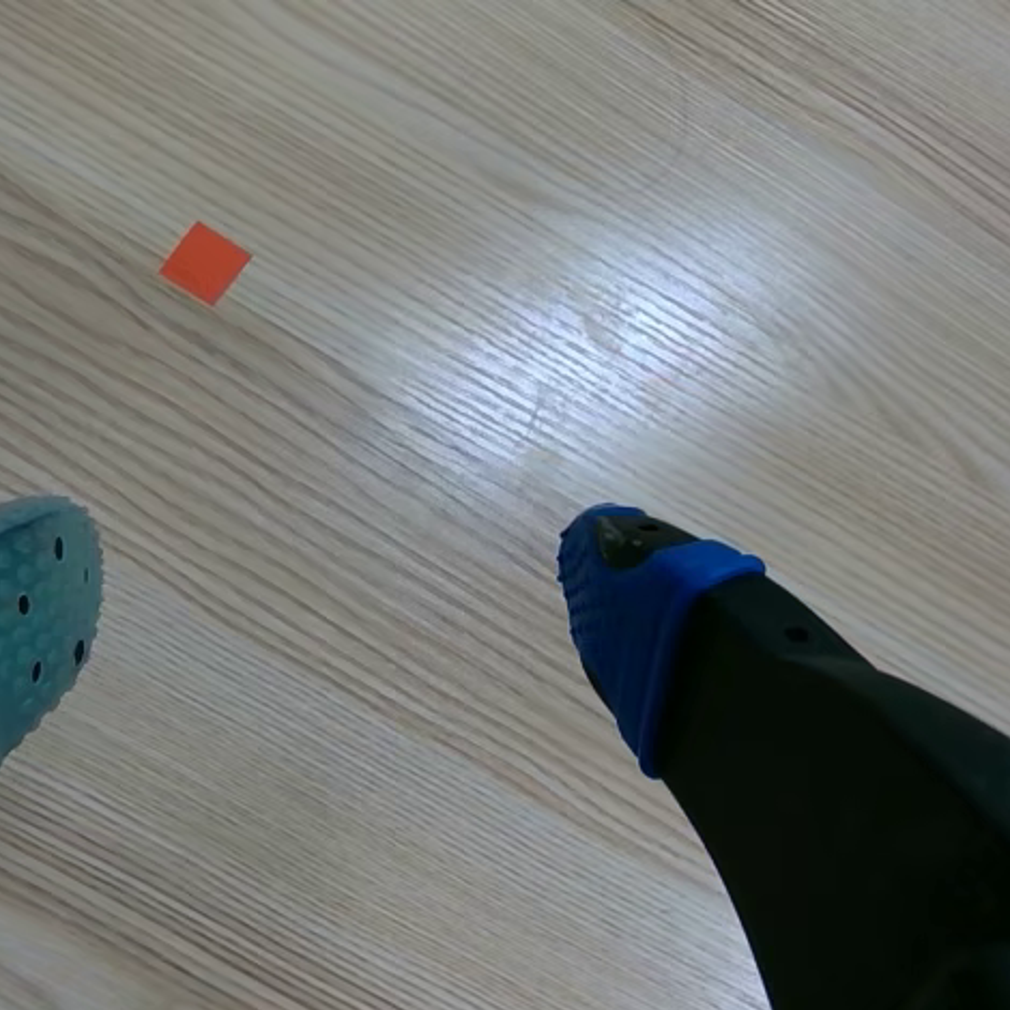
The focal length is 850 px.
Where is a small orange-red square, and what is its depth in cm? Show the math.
Pixel: (207, 263)
Opposite edges: (176, 245), (233, 283)
Size in pixels = sqrt((233 - 176)^2 + (283 - 245)^2) = 69 px
True size ≈ 2.0 cm
Distance from the camera = focal length * true size / size in pixels = 850 * 2.0 / 69 = 24.6 cm
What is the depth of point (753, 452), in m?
0.27
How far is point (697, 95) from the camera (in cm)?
29.2
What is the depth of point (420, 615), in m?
0.25
